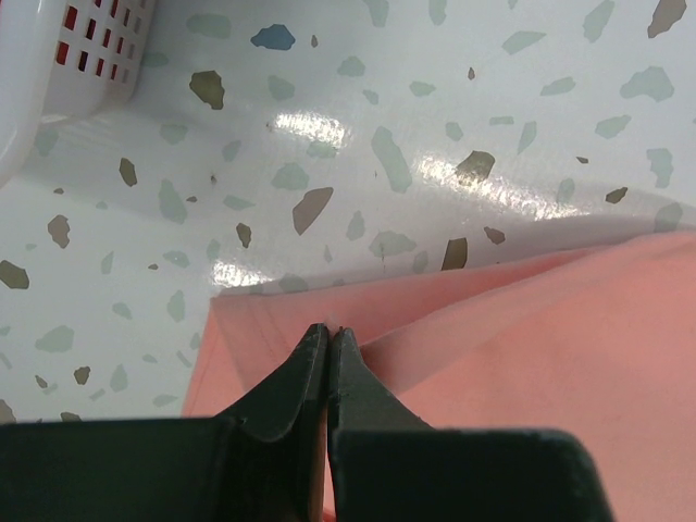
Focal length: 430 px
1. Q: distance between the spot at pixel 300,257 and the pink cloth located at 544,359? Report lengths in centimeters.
~13.5 cm
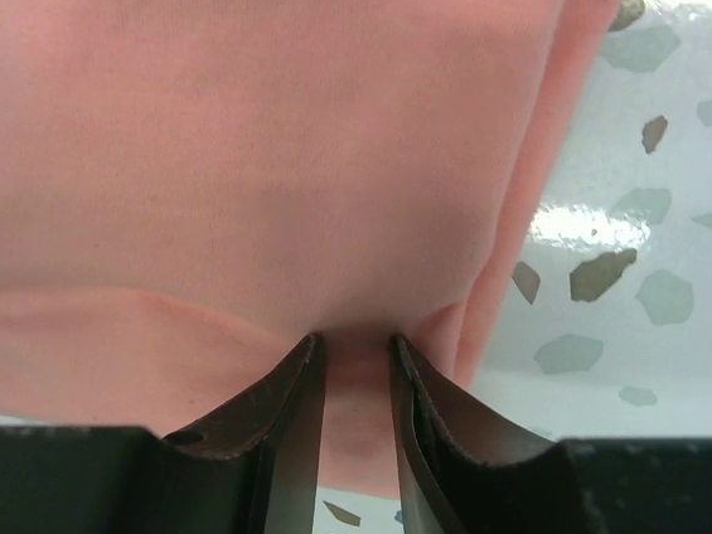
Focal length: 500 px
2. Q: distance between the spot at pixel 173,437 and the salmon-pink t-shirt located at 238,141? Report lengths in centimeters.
~8.3 cm
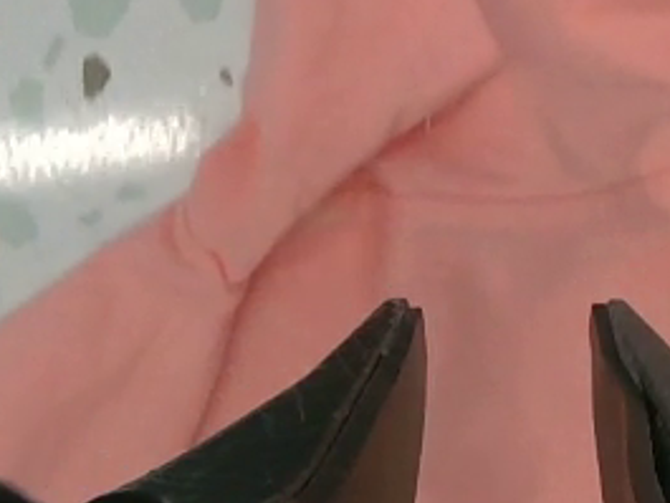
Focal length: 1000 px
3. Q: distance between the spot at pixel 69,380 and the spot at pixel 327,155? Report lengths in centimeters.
~10.4 cm
